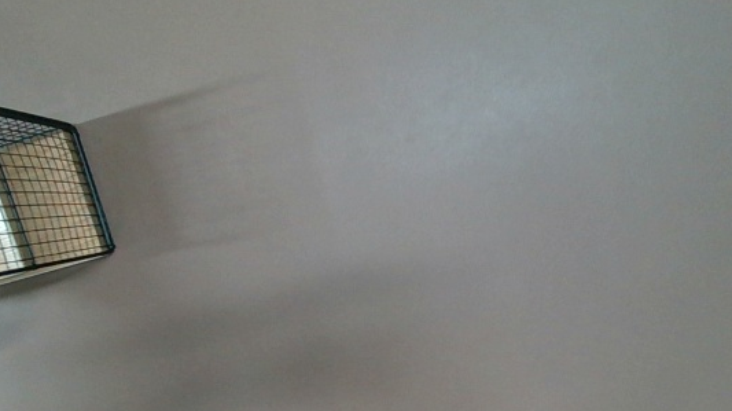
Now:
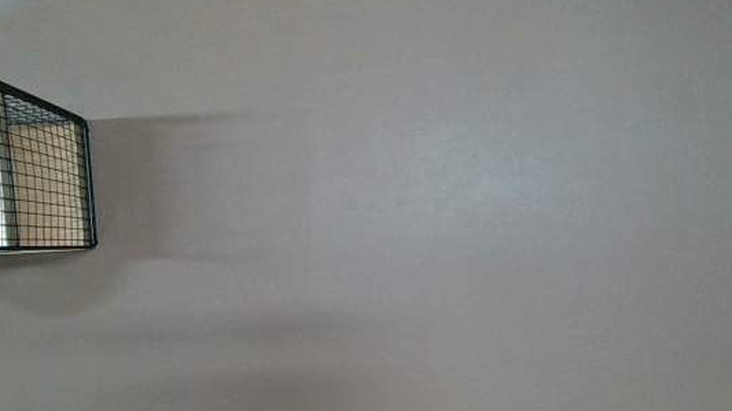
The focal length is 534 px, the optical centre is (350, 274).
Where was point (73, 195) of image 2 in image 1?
[79, 204]
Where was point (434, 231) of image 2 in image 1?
[451, 161]
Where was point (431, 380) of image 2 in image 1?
[478, 316]
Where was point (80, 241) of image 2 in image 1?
[97, 248]
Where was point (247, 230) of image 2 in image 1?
[259, 201]
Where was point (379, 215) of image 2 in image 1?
[390, 156]
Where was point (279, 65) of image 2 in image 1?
[253, 21]
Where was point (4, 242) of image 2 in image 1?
[20, 264]
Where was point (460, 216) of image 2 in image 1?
[476, 139]
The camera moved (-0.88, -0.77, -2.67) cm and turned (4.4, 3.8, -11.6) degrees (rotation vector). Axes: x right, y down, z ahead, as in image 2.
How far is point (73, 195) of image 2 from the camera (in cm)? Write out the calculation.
Same point in image 1: (79, 204)
Lens distortion: small
Corrected for the turn = (79, 204) rotated by (-4.4, -3.8, 11.6) degrees = (53, 186)
Shift in x = 53 - 73 = -20 px
Pixels from centre = 53 - 350 = -297 px
Depth = (focal length * move right - pixels from centre * move ahead) / shift = (534 * (-0.88) - (-297) * (-2.67)) / (-20) = (-469.92 - 792.99) / (-20) = -1262.91 / (-20) = 63.1 cm
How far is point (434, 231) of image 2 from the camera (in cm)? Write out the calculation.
Same point in image 1: (451, 161)
Lens distortion: small
Corrected for the turn = (451, 161) rotated by (-4.4, -3.8, 11.6) degrees = (430, 222)
Shift in y = 222 - 231 = -9 px, too small to triangulate
Depth ~ 63.4 cm
